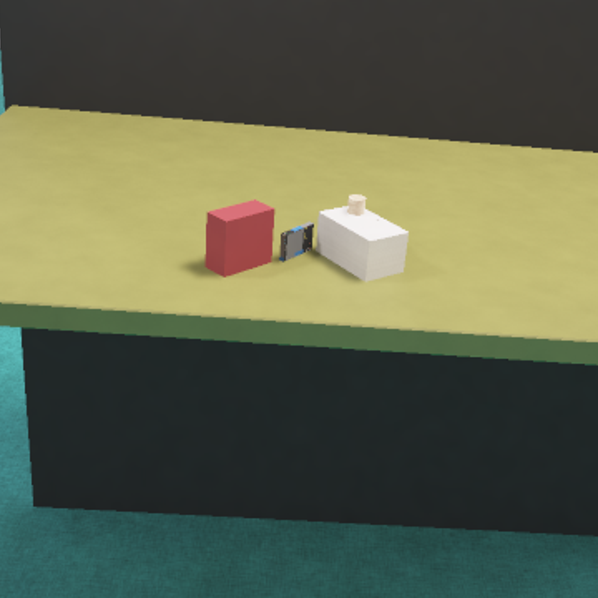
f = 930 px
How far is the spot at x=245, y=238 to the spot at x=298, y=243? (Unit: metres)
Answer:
roughly 0.082 m
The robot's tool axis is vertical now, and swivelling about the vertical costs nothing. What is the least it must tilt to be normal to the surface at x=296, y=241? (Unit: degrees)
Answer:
roughly 89 degrees
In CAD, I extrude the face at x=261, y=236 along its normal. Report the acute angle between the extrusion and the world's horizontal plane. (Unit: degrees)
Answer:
roughly 0 degrees
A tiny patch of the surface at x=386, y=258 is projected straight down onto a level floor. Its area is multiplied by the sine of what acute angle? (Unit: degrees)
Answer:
roughly 0 degrees
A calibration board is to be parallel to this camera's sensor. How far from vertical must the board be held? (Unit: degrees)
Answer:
roughly 27 degrees
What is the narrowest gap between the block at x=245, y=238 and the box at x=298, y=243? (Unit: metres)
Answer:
roughly 0.011 m
